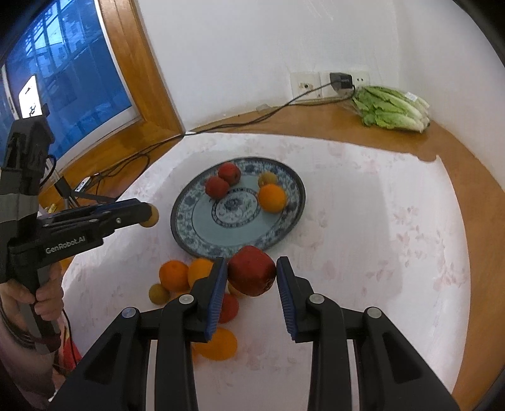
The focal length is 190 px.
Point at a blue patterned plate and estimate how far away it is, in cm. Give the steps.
Pixel: (211, 229)
Opposite edges: (170, 221), (305, 192)
Size in the image = sqrt((305 - 170)**2 + (221 - 192)**2) = 138 px
Physical size ~ 17.4 cm
Depth = focal length * physical size / size in the image = 190 * 17.4 / 138 = 24.0 cm
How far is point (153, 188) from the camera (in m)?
0.34
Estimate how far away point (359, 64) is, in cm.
39.6
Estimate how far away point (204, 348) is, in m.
0.13
